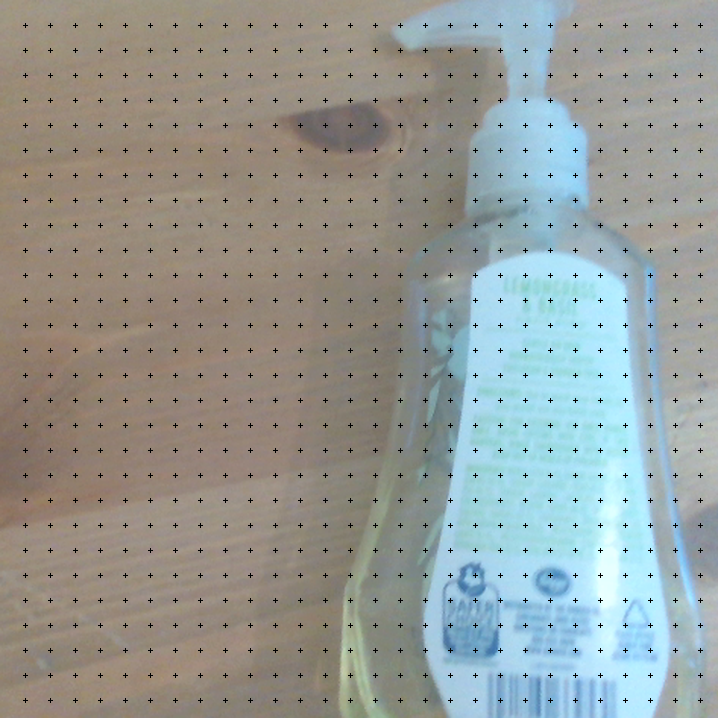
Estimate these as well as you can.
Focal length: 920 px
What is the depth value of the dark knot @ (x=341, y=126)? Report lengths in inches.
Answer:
Approximately 9.5 inches
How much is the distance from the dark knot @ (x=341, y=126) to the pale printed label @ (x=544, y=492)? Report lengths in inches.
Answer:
Approximately 4.5 inches
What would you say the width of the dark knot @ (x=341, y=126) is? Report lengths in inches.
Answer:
Approximately 0.5 inches
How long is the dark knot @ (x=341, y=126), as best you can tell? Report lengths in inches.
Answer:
Approximately 0.9 inches
